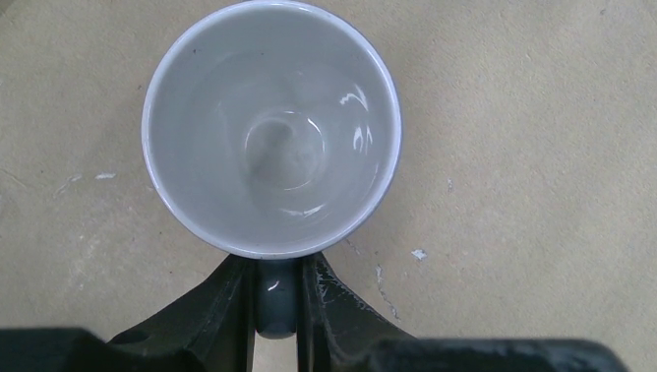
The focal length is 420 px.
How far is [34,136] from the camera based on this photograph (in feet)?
0.64

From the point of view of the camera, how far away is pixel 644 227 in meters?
0.22

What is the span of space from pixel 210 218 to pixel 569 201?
182mm

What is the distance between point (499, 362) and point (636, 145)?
0.24 metres

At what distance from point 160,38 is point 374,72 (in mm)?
134

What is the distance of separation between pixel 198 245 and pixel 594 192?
0.646 ft

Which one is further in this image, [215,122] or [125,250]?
[125,250]

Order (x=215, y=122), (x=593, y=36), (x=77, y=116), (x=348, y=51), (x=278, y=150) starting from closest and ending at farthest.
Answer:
(x=348, y=51) < (x=215, y=122) < (x=278, y=150) < (x=77, y=116) < (x=593, y=36)

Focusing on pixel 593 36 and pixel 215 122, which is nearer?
pixel 215 122

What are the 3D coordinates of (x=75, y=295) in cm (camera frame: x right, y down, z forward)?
(-12.2, 5.3, 19.4)

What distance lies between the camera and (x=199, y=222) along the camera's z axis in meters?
0.11

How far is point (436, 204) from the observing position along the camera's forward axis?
0.689 feet

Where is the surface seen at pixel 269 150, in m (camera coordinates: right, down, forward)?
(-0.025, -0.015, 0.174)

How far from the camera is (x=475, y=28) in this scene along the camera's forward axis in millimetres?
214

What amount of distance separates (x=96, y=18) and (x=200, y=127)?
117 millimetres

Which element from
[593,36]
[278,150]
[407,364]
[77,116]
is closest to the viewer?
[407,364]

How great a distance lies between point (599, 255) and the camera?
0.22 meters

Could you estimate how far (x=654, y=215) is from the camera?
0.22 metres

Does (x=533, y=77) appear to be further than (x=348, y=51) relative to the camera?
Yes

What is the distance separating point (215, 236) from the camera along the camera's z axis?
107 mm

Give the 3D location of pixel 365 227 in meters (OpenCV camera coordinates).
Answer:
(0.017, 0.020, 0.207)

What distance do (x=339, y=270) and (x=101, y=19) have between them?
0.554 feet

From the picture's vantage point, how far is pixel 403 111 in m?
0.21
